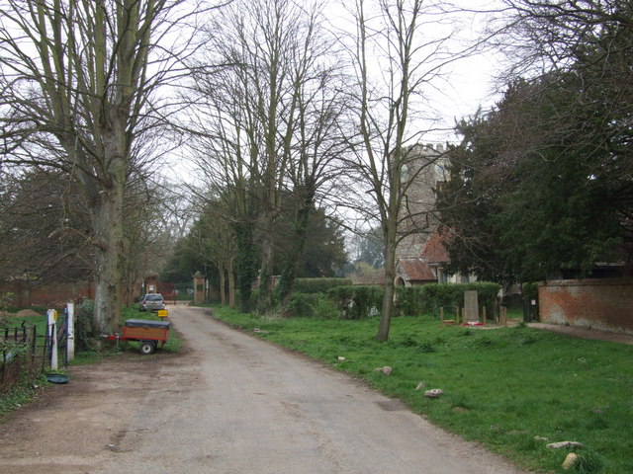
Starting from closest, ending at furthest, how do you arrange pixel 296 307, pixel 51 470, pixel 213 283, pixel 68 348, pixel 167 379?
1. pixel 51 470
2. pixel 167 379
3. pixel 68 348
4. pixel 296 307
5. pixel 213 283

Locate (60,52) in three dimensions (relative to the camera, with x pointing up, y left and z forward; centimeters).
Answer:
(571, 792, 1803)

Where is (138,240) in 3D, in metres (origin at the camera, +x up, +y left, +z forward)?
(-0.27, 13.81, 45.28)

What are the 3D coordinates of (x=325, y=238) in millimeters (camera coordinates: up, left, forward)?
(-143, -905, 56094)

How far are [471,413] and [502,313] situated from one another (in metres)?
18.0

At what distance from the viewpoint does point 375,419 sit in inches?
361

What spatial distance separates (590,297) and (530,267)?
257 cm

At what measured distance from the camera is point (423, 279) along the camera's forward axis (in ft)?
165

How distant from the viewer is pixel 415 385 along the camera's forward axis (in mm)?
11680

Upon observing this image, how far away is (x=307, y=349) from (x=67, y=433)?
12183mm

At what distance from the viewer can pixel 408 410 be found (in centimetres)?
998

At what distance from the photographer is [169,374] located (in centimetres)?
1386

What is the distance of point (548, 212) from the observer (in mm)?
16359

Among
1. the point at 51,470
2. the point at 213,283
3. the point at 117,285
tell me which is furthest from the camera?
the point at 213,283

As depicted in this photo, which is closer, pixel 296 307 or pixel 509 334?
pixel 509 334

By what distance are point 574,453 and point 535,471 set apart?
483 mm

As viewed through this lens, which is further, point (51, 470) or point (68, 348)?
point (68, 348)

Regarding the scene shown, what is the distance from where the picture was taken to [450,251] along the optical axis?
36312 mm

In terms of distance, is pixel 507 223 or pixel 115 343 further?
pixel 507 223

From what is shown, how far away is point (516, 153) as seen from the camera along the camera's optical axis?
11.8 meters

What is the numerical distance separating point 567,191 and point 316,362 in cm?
837

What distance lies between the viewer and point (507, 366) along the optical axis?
13.6 m

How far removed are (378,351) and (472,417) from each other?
9414mm
